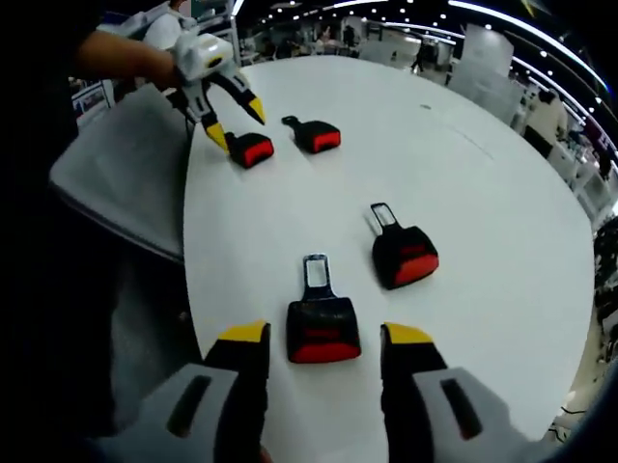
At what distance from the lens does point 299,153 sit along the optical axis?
0.916 ft

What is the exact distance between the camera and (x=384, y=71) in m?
0.76

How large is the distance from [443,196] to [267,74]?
0.99 metres

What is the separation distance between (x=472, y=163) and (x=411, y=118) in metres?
0.18

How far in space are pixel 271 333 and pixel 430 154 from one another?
333 millimetres

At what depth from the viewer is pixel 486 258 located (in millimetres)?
170

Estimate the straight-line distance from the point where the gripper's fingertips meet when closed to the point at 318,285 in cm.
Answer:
4.7

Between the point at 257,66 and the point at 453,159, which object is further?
the point at 257,66

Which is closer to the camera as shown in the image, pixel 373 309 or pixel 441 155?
pixel 373 309

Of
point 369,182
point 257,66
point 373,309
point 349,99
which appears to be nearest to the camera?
point 373,309

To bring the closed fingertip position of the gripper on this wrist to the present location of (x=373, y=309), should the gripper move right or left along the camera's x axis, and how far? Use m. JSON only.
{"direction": "right", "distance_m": 0.043}

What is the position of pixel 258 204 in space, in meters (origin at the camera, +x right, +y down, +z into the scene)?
(-0.065, -0.035, 0.223)

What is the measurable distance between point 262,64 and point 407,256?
5.750 ft

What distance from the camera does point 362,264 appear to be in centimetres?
17.7

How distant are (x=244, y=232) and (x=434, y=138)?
1.219 ft

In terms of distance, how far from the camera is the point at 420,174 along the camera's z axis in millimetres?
248

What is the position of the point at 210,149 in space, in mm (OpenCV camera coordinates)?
(-192, -158, 312)

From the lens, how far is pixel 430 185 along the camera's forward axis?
23.4 centimetres

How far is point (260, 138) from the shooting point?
0.26 metres

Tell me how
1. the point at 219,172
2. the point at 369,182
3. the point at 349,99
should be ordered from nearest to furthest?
the point at 369,182 → the point at 219,172 → the point at 349,99

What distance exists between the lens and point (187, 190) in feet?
0.81

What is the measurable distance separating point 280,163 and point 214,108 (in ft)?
1.44

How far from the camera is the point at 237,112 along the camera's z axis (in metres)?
0.42

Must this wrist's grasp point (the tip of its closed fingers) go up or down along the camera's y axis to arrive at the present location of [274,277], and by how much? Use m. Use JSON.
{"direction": "up", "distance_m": 0.026}

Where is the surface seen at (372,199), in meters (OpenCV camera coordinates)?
(0.064, -0.041, 0.221)

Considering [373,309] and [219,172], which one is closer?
[373,309]

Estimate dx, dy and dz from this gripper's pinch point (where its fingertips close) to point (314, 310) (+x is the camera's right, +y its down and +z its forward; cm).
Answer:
(-0.5, -1.4, 0.0)
